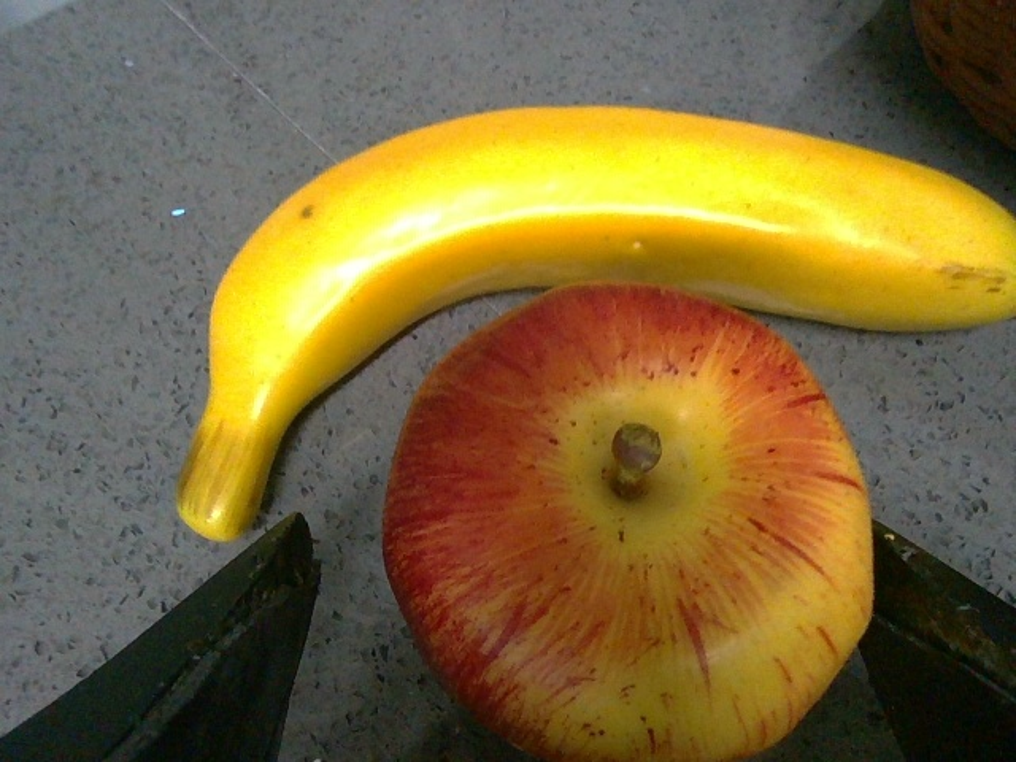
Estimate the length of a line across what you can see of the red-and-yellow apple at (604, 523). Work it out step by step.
Real size ~ 6.1 cm
Endpoints: (384, 523), (870, 523)
Size in pixels = 870 - 384 = 486 px
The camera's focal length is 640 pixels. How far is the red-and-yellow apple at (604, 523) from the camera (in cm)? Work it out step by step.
Depth = focal length * real size / size in pixels = 640 * 6.1 / 486 = 8.0 cm
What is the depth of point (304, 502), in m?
0.145
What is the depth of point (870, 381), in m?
0.150
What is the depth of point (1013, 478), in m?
0.139
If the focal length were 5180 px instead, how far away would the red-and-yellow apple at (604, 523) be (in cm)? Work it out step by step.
Depth = focal length * real size / size in pixels = 5180 * 6.1 / 486 = 65.0 cm
